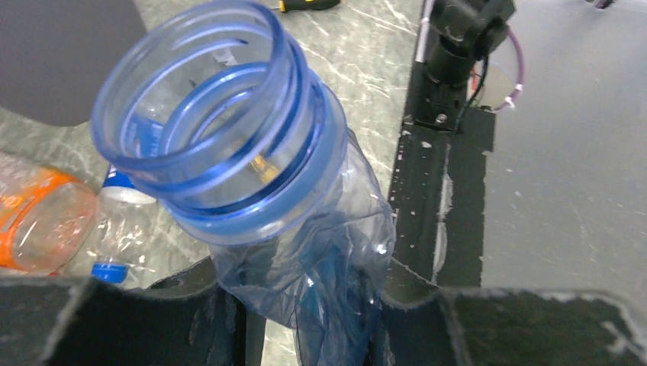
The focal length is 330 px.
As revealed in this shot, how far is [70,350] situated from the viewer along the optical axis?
3.1 cm

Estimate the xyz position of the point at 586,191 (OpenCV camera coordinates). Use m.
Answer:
(0.338, 0.008, 0.417)

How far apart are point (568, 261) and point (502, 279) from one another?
86 millimetres

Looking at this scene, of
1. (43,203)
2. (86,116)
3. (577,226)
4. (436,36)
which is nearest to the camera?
(43,203)

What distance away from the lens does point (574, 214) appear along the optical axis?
40.3 centimetres

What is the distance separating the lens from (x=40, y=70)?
13.92 inches

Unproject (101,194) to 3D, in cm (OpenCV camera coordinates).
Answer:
(-24.9, 1.1, 36.8)

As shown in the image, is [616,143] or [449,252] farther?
[616,143]

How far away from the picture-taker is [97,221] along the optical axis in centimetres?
38.0

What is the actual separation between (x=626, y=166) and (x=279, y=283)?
0.550m

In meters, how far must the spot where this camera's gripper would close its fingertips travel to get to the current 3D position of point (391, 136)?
0.323

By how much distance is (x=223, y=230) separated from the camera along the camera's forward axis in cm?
8.0

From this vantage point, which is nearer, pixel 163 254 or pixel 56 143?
pixel 163 254

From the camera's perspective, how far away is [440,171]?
16.63 inches

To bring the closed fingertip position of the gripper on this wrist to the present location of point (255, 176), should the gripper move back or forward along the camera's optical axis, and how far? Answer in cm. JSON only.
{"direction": "back", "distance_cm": 7.3}

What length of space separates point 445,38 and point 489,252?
27.3cm

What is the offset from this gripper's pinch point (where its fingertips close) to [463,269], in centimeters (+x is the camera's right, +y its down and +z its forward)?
(16.4, 7.7, 21.9)

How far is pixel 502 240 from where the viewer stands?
0.386 m

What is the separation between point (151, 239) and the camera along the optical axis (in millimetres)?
374

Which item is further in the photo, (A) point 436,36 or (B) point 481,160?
(A) point 436,36

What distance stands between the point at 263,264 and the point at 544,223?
0.421 meters

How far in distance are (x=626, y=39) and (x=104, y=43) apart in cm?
78.3

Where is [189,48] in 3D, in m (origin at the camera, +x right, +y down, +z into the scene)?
(-0.038, -0.039, 0.094)

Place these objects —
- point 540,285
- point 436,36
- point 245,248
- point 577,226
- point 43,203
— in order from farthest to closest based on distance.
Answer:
point 436,36 > point 577,226 > point 540,285 > point 43,203 > point 245,248

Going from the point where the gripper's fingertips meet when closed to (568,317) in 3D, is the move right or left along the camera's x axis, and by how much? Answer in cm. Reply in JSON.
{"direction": "right", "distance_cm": 3.2}

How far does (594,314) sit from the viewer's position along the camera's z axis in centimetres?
3.5

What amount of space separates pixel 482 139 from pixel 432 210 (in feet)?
0.432
